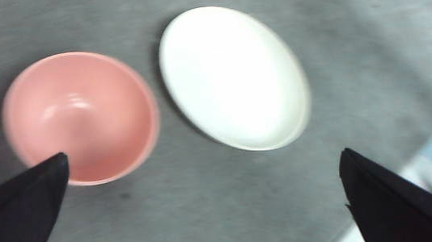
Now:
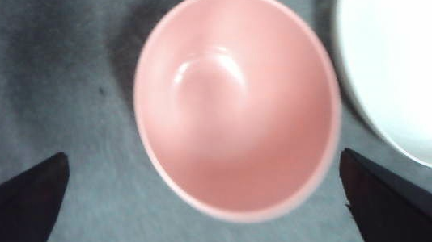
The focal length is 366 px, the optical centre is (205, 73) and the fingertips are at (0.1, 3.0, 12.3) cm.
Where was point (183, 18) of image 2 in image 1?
[38, 74]
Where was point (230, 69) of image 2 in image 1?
[85, 107]
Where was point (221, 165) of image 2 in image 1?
[84, 168]
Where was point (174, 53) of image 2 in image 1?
[38, 100]
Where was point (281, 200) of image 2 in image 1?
[123, 171]
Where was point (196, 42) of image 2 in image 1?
[55, 91]
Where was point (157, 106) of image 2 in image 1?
[31, 136]
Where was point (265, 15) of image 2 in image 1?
[99, 67]
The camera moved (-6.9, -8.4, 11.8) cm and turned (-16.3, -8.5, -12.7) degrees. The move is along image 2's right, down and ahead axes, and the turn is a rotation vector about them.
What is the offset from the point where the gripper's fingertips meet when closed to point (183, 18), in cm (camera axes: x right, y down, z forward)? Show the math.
Match in image 1: (38, 74)
Lens distortion: small
Corrected for the turn = (38, 74) rotated by (16.3, 8.5, 12.7) degrees = (108, -61)
Shift in y = -61 − 18 = -79 px
Pixels from centre = -61 − 73 = -134 px
Depth = (focal length × move down − pixels from centre × move ahead) ÷ shift = (366 × (-8.4) − (-134) × 11.8) ÷ (-79) = (-3074.4 − (-1581.2)) ÷ (-79) = -1493.2 ÷ (-79) = 18.9 cm
Right of the camera = (x − centre x) × depth ÷ focal length = (183 − 205) × 18.9 ÷ 366 = -1.1 cm
Down from the camera = (y − centre y) × depth ÷ focal length = (18 − 73) × 18.9 ÷ 366 = -2.8 cm
Offset = (right, down, depth) − fingertips = (-1.1, -2.8, 18.9) − (0.1, 3.0, 12.3) = (-1.2, -5.8, 6.6) cm
Between the fingers? no
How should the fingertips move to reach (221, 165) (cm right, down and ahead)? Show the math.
Match in image 1: (84, 168)
Lens distortion: small
Corrected for the turn = (84, 168) rotated by (16.3, 8.5, 12.7) degrees = (138, 40)
Shift in y = 40 − 165 = -125 px
Pixels from centre = 40 − 73 = -33 px
Depth = (focal length × move down − pixels from centre × move ahead) ÷ shift = (366 × (-8.4) − (-33) × 11.8) ÷ (-125) = (-3074.4 − (-389.4)) ÷ (-125) = -2685 ÷ (-125) = 21.5 cm
Right of the camera = (x − centre x) × depth ÷ focal length = (221 − 205) × 21.5 ÷ 366 = 0.9 cm
Down from the camera = (y − centre y) × depth ÷ focal length = (165 − 73) × 21.5 ÷ 366 = 5.4 cm
Offset = (right, down, depth) − fingertips = (0.9, 5.4, 21.5) − (0.1, 3.0, 12.3) = (0.8, 2.4, 9.2) cm
Between the fingers? no
